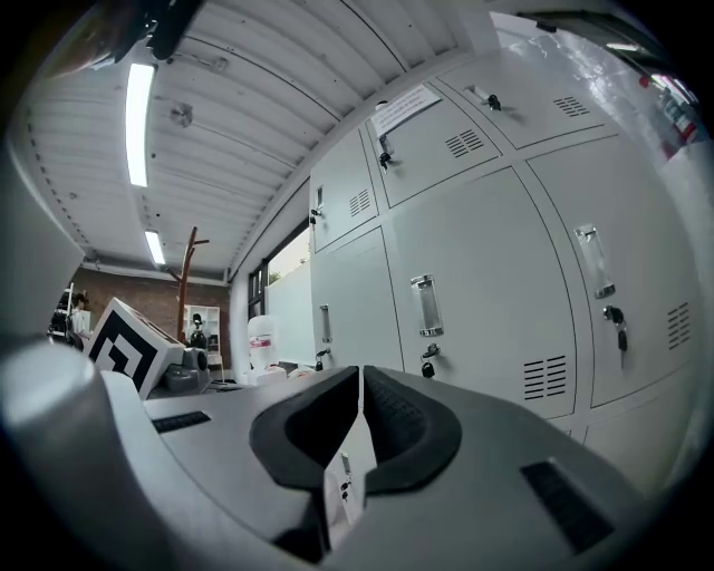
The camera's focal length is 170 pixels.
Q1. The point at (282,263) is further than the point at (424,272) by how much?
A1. 2276 millimetres

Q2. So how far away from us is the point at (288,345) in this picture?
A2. 2113 millimetres

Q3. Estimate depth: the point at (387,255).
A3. 356 millimetres

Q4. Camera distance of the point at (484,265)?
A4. 231 millimetres

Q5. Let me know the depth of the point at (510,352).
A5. 189 millimetres

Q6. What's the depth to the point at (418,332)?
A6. 291 millimetres

